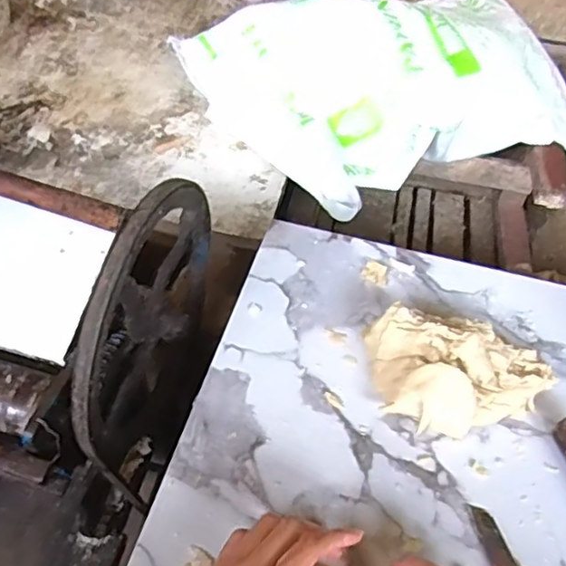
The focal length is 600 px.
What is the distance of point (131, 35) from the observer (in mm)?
1279

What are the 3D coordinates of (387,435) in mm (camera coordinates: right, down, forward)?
(87, 127, 499)

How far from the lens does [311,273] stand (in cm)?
61.4

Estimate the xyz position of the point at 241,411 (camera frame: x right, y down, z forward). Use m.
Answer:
(-0.035, 0.109, 0.507)

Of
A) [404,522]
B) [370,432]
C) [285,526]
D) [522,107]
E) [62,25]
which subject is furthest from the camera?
[62,25]

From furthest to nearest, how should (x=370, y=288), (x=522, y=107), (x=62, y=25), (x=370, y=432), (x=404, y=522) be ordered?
(x=62, y=25), (x=522, y=107), (x=370, y=288), (x=370, y=432), (x=404, y=522)

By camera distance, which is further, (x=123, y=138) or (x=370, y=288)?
(x=123, y=138)

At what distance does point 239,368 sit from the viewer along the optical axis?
0.535m

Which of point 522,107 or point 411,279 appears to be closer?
point 411,279

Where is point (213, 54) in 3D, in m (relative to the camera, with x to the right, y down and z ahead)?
(-0.119, -0.390, 1.033)

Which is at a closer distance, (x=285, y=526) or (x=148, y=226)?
(x=285, y=526)

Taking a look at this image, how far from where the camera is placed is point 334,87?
1.012 m

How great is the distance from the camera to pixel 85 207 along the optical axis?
1.674ft

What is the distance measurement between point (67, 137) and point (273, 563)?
0.887m

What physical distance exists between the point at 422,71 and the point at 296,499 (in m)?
0.753

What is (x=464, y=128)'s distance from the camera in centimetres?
100.9

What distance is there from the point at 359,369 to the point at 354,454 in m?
0.081

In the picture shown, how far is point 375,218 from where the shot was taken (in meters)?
1.222

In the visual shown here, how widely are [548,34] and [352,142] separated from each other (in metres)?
0.791

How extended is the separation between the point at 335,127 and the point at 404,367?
628mm

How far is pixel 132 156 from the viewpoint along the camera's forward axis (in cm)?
103.9

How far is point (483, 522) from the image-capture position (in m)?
0.452

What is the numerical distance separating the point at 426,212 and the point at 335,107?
0.349 meters
